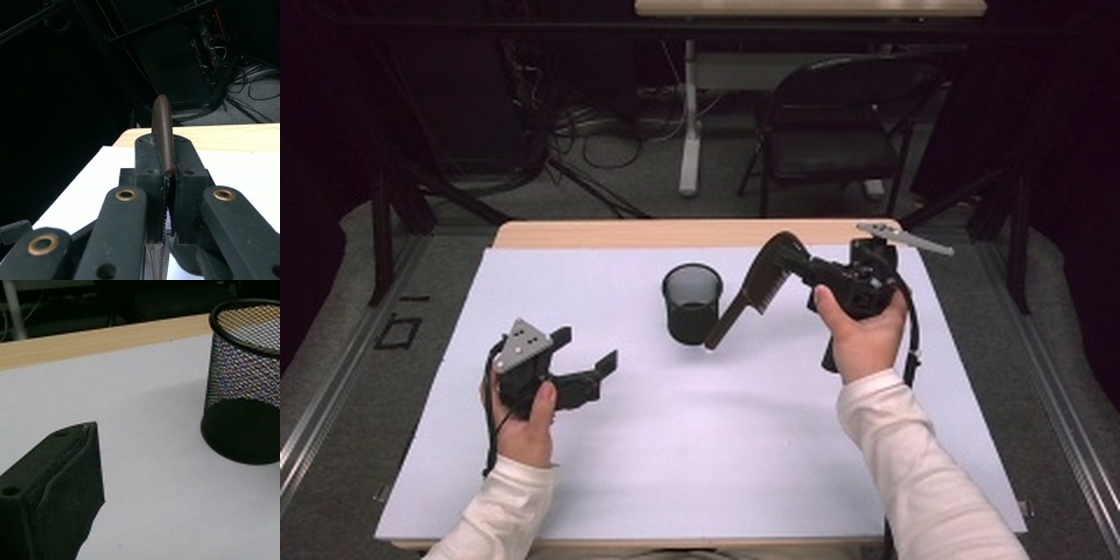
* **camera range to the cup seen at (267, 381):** 8.9 inches
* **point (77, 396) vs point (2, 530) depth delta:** 10.7 inches
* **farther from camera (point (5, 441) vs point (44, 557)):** point (5, 441)
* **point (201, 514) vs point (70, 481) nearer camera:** point (70, 481)
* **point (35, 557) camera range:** 2.9 inches
